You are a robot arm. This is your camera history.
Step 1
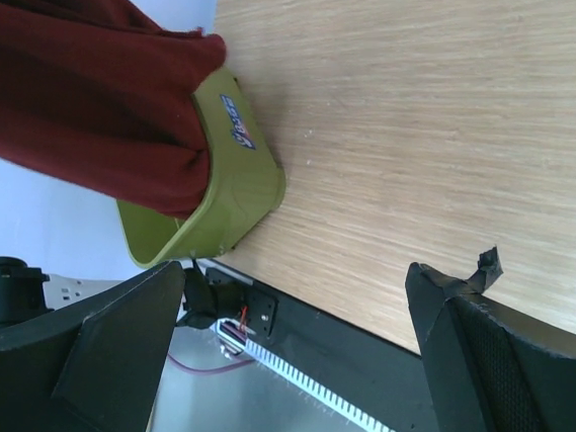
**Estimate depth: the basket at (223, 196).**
about 0.559m

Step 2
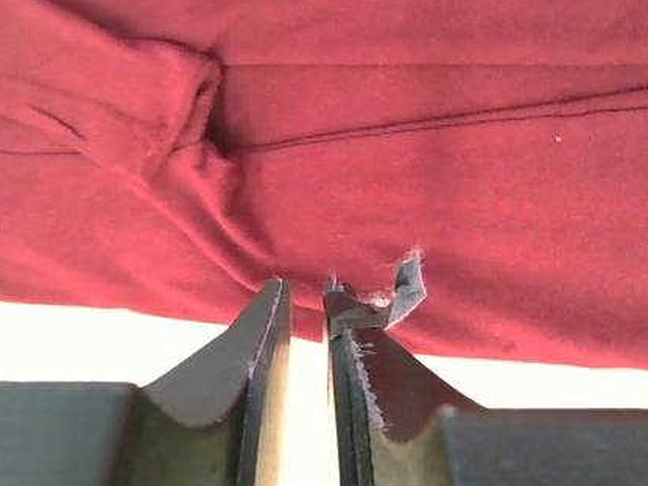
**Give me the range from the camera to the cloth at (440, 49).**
about 0.221m

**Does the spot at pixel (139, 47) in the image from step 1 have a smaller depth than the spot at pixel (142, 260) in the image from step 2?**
no

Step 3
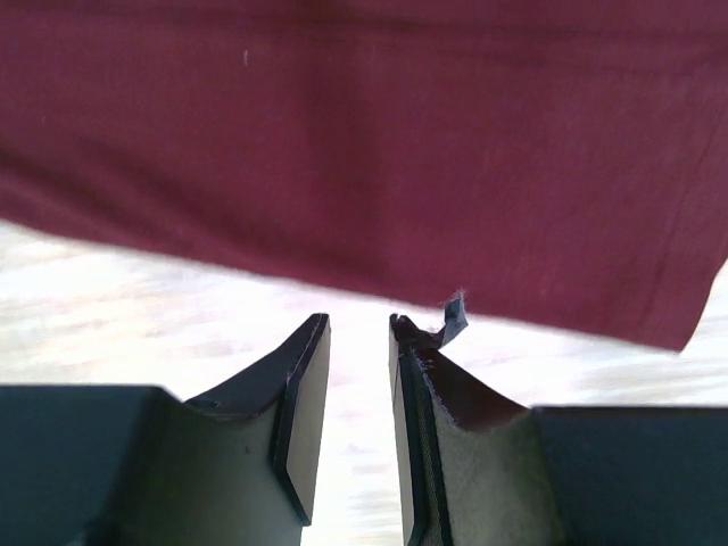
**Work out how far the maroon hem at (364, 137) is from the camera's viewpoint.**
about 0.184m

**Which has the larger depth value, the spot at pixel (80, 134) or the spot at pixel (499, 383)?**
the spot at pixel (499, 383)

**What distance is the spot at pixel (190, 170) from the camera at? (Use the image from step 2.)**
about 0.265m

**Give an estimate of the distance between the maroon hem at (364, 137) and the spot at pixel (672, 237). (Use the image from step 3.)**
about 0.137m

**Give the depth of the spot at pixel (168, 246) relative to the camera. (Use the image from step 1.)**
about 0.596m

